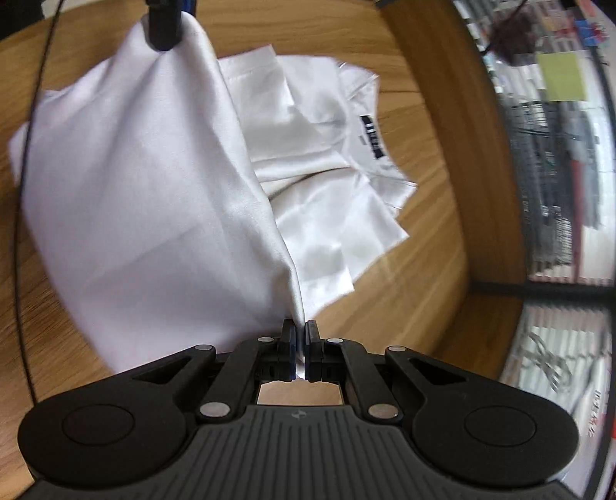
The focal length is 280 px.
> how far the point at x=147, y=176 from the point at x=452, y=423
A) 1561 millimeters B) 150 millimeters C) 716 millimeters D) 328 millimeters
B
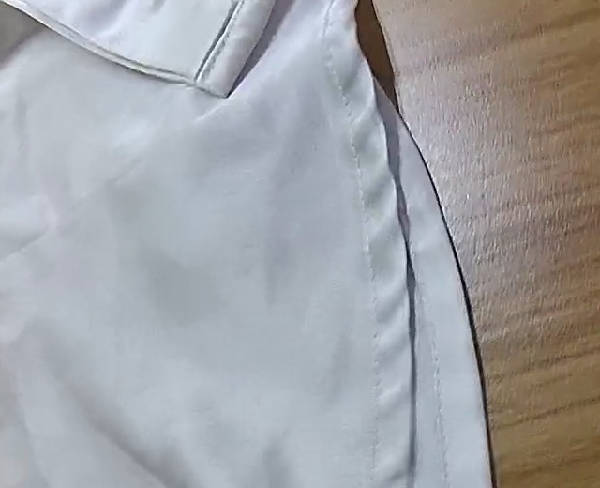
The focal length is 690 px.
> how far the point at x=224, y=442 from the point at x=563, y=30
A) 34 millimeters B) 146 millimeters C) 71 millimeters D) 299 millimeters
B
